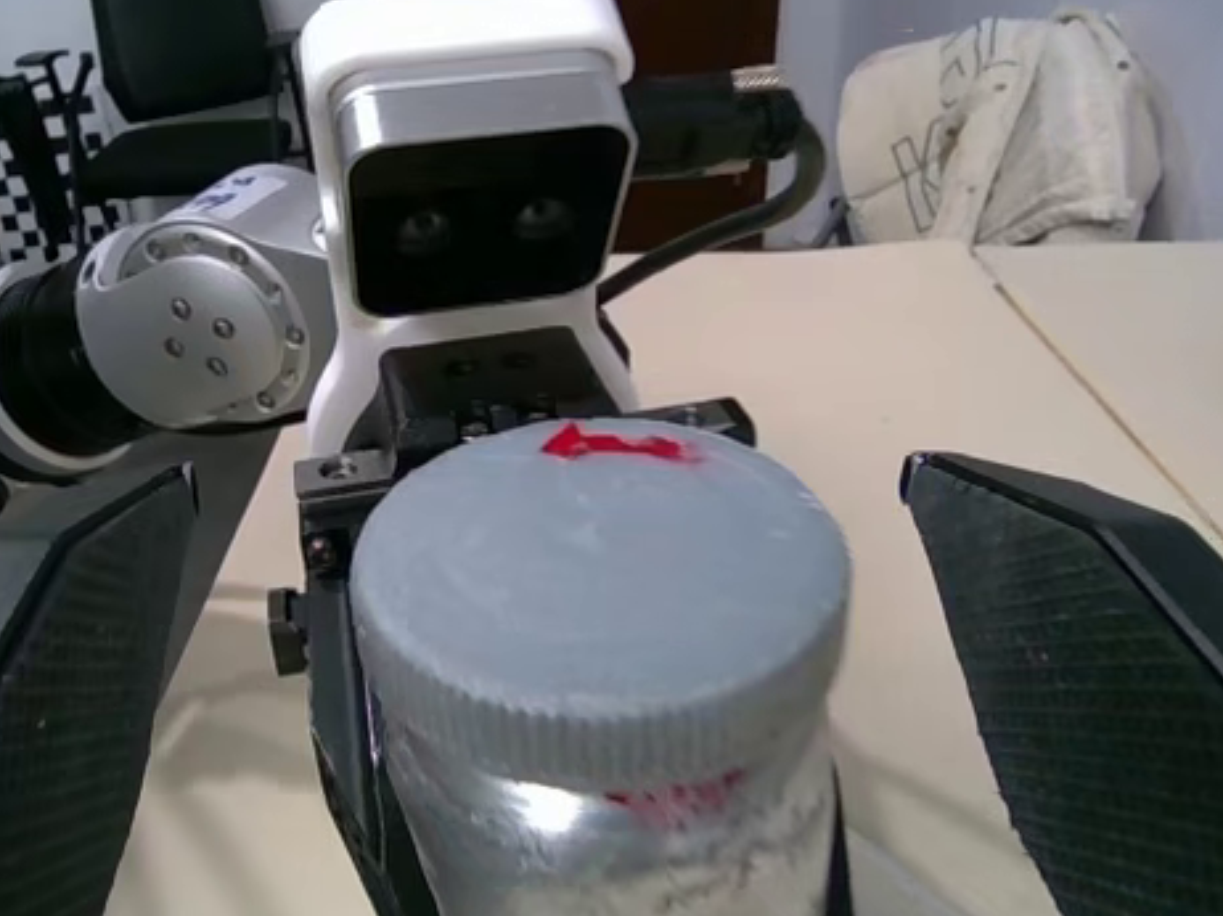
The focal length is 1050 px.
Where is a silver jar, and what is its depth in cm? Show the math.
Pixel: (599, 604)
Edges: (382, 734), (824, 734)
Apparent span = 824 − 382 = 442 px
Actual span ≈ 4.2 cm
Distance from the camera = focal length × actual span ÷ apparent span = 1050 × 4.2 ÷ 442 = 10.0 cm
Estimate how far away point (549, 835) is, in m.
0.09
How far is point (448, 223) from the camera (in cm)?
15.8
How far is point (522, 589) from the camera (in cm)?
9.7
